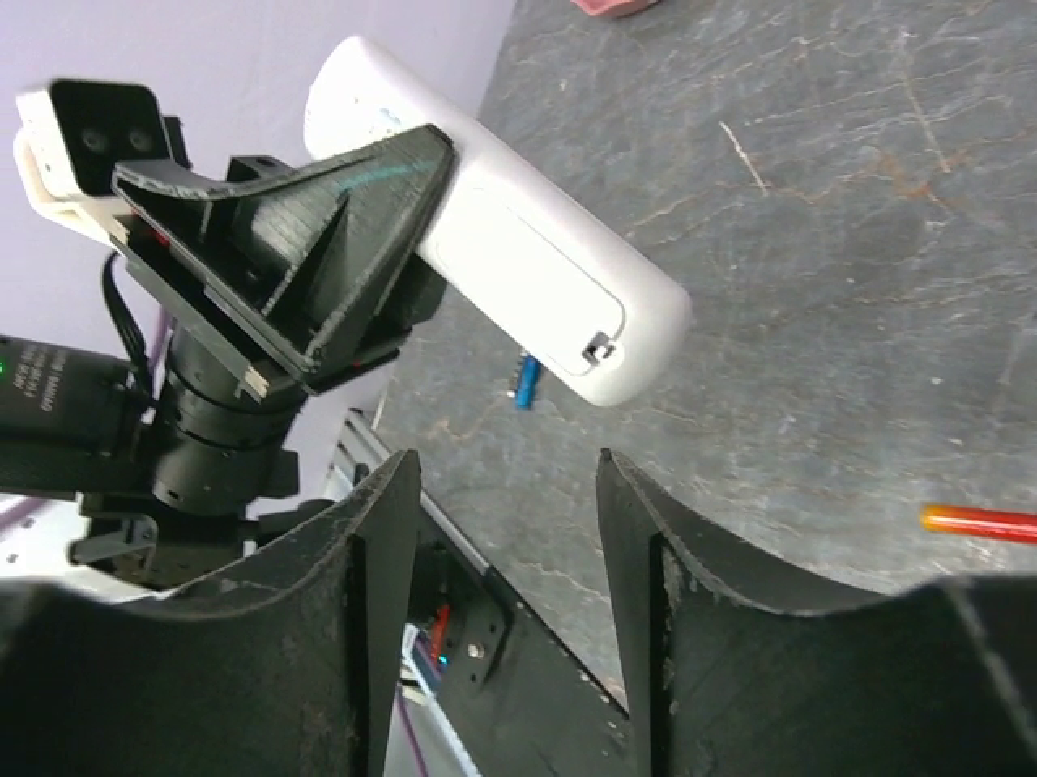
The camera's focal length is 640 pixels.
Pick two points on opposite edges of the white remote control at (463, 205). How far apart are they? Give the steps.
True span ≈ 14.0 cm
Endpoints: (314, 84), (663, 368)
Span in the image = √((663 - 314)² + (368 - 84)²) = 450 px
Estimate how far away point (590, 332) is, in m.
0.178
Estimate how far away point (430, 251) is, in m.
0.198
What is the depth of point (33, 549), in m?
0.310
